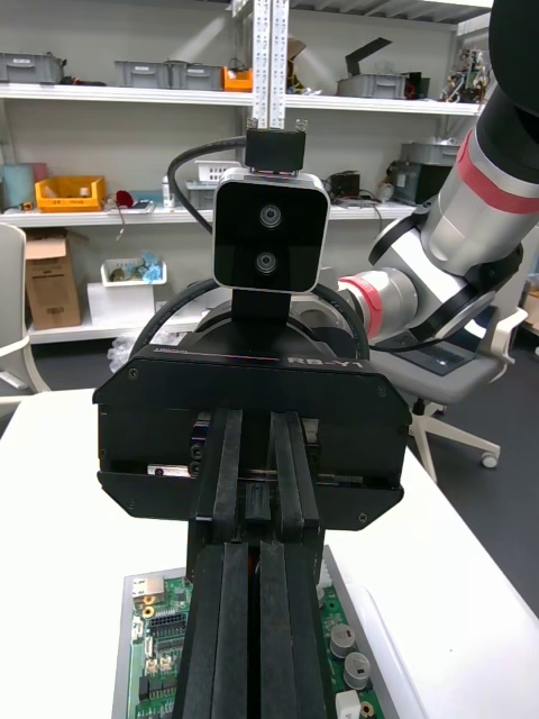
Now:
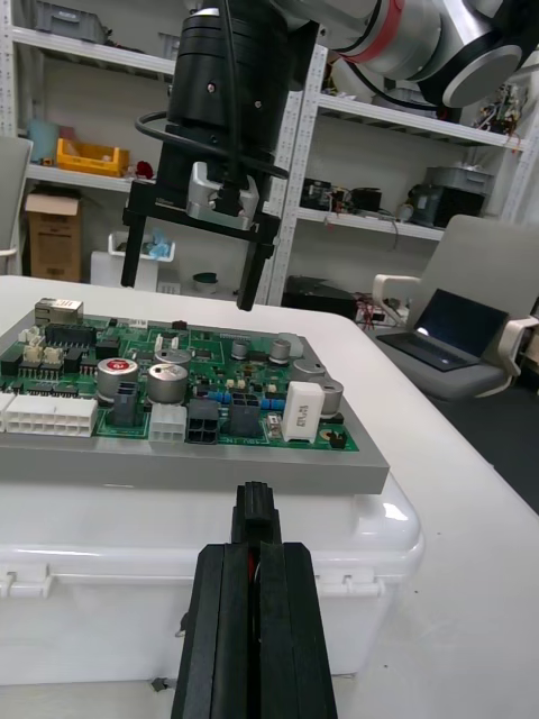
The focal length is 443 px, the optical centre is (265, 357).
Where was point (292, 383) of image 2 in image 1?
[338, 695]
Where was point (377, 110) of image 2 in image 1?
[344, 101]
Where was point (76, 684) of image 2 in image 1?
out of view
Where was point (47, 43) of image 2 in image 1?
[7, 92]
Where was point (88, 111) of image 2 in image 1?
[56, 144]
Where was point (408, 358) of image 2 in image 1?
[408, 366]
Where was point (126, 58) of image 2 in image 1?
[87, 94]
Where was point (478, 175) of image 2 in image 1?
[453, 149]
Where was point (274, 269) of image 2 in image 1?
hidden
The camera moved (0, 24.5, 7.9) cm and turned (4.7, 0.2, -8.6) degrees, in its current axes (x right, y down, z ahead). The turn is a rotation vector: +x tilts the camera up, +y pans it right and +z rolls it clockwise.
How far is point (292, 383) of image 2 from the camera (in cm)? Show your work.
Match in image 1: (338, 695)
Lens distortion: too large to triangulate
Depth ~ 19.5 cm
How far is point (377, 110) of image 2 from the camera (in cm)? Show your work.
Match in image 1: (344, 101)
Lens distortion: small
With the camera's turn undone = (344, 101) rotated by (-4.7, -0.2, 8.6) degrees = (372, 161)
Parallax in y = 161 - 110 = 51 px
Pixels from centre = 161 - 357 = -196 px
Depth = (focal length * move down - pixels from centre * move ahead) / parallax = (443 * 24.5 - (-196) * 7.9) / 51 = (10853.5 - (-1548.4)) / 51 = 12401.9 / 51 = 243.2 cm
